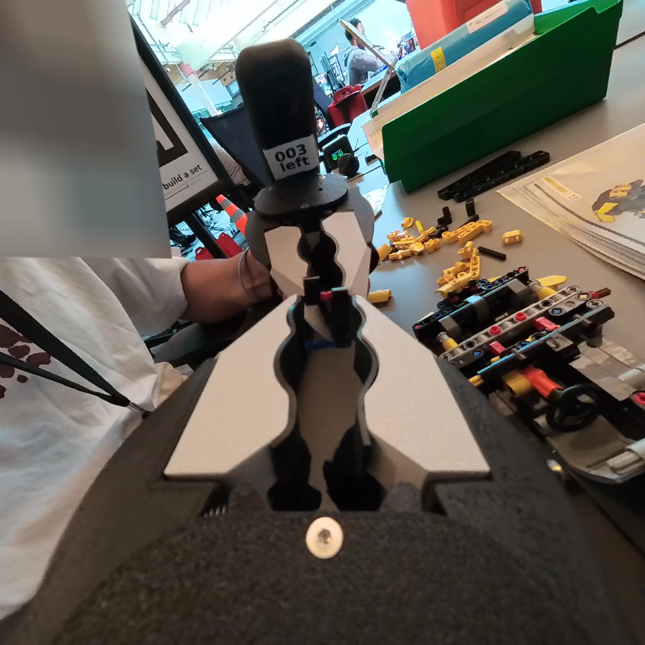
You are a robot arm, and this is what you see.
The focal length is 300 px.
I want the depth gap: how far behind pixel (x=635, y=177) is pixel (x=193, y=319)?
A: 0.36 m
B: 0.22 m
B: 0.22 m
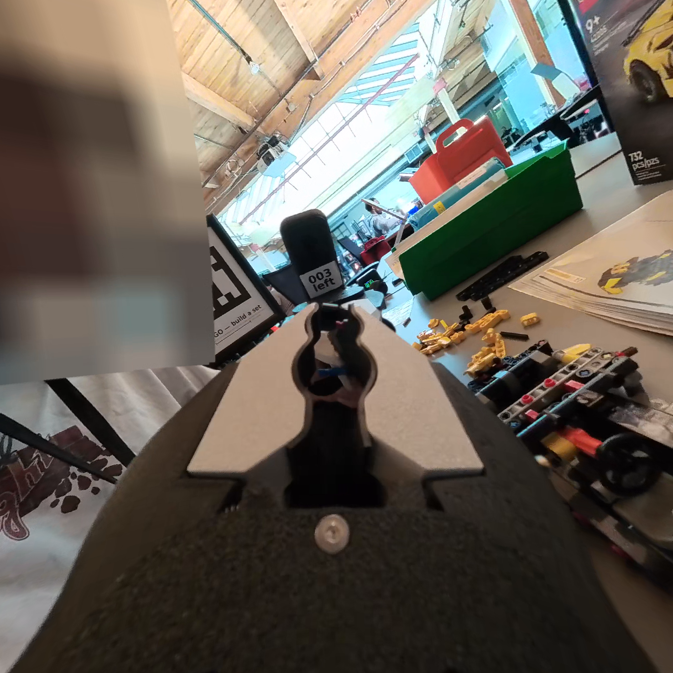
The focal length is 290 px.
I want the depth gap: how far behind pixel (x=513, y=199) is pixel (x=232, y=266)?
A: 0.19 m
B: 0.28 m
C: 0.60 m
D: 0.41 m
B: 0.28 m
